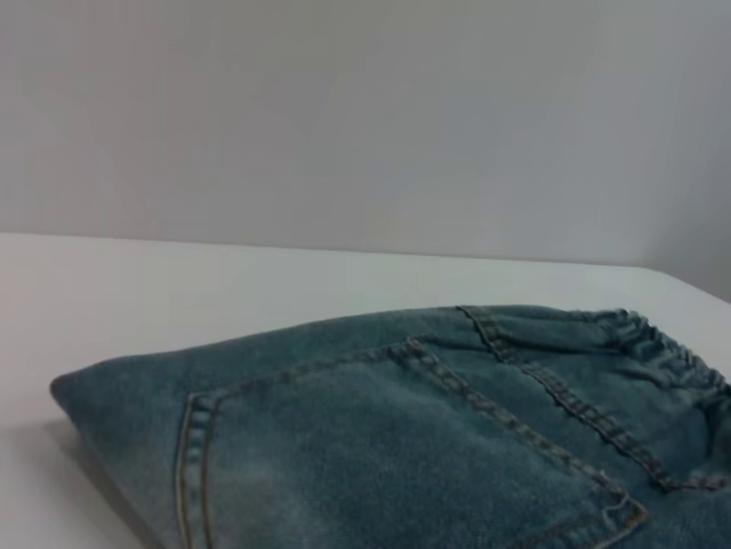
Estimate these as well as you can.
Question: Need depth of the spot at pixel <191, 197> from the camera.
Answer: ~45.5 cm

Question: So which is further, the spot at pixel <34, 466> or the spot at pixel <515, 134>?
Answer: the spot at pixel <515, 134>

Question: Checking: how far is the spot at pixel <103, 108> from my camera right now?
Answer: ~40.4 cm

Question: Can you estimate how far the spot at pixel <729, 321> is from the spot at pixel <103, 108>?
Answer: ~54.5 cm

